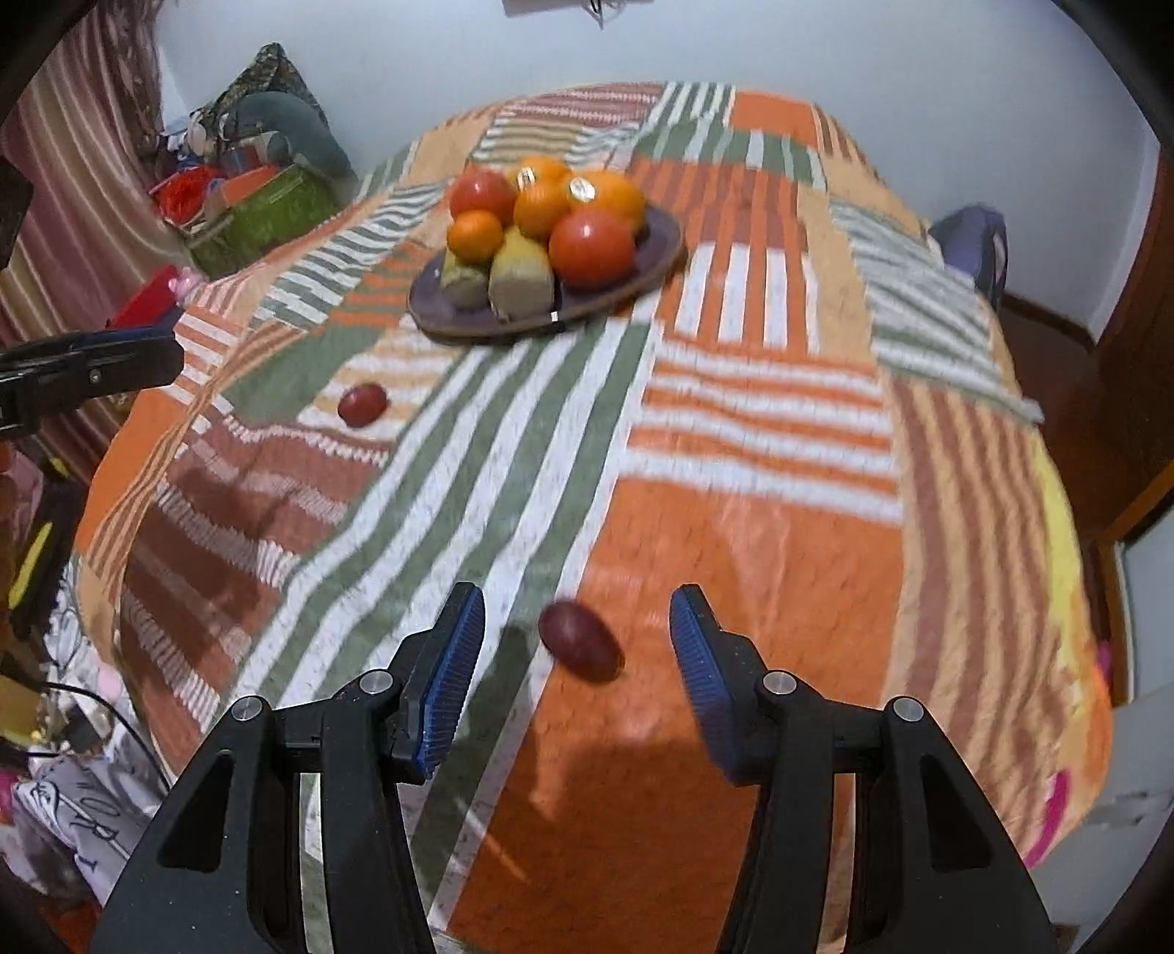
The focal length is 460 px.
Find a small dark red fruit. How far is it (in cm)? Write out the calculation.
Pixel: (577, 637)
Edges: (560, 663), (602, 621)
Size in the image = sqrt((602 - 560)^2 + (663 - 621)^2) = 59 px
Physical size ≈ 1.8 cm
Distance from the camera = focal length * physical size / size in the image = 460 * 1.8 / 59 = 14.0 cm
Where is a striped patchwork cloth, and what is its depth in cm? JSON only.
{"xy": [805, 432], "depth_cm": 17.4}
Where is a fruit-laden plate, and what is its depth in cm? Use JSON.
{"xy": [450, 323], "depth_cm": 26.1}
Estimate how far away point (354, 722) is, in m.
0.064
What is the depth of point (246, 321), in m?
0.351
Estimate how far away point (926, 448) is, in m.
0.160
